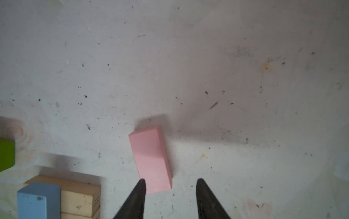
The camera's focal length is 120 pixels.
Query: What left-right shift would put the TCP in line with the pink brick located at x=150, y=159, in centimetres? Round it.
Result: 2 cm to the left.
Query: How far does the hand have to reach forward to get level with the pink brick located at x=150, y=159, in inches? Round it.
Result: 1 in.
